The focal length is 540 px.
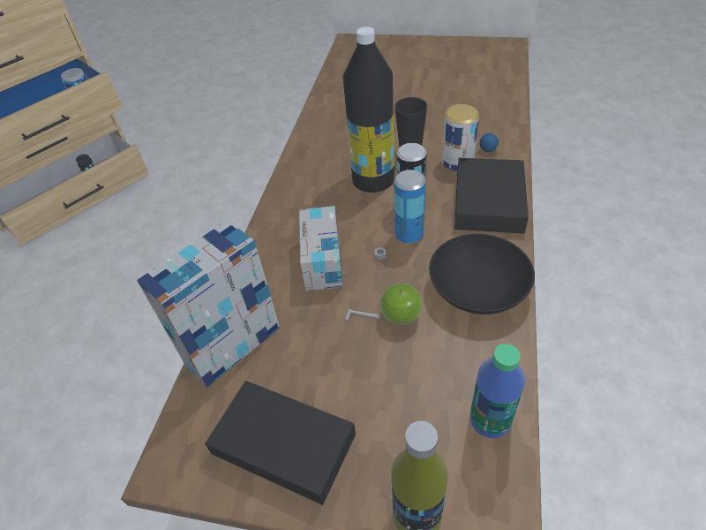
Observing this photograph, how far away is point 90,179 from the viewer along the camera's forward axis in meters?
2.162

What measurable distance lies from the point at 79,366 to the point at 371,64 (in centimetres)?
137.9

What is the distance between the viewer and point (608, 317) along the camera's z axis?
169.8cm

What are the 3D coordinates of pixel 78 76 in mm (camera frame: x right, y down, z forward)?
(-1008, -691, 1975)

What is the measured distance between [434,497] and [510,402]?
16.9cm

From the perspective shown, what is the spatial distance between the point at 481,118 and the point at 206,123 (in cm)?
173.3

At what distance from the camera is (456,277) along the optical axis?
922 millimetres

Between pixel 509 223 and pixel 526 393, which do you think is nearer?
pixel 526 393

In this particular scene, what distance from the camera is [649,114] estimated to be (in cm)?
240.1

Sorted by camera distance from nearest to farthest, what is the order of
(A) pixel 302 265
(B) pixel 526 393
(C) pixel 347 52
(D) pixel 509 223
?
(B) pixel 526 393, (A) pixel 302 265, (D) pixel 509 223, (C) pixel 347 52

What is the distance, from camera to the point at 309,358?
33.10 inches

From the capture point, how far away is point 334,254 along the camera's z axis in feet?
2.905

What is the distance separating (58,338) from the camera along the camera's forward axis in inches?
70.70

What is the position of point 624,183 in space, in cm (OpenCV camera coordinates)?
(106.3, -32.0, 211.0)

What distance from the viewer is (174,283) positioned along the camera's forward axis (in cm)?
68.8

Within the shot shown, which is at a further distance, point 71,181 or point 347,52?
point 71,181

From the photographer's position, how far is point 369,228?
102.5 centimetres

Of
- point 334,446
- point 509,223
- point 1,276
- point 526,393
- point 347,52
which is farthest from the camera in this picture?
point 1,276

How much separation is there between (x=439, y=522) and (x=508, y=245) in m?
0.467

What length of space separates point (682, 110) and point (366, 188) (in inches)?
79.58

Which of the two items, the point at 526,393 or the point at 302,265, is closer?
the point at 526,393

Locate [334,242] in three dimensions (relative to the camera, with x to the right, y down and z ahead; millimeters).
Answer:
(-30, -38, 904)

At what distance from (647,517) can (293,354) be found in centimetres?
104.0
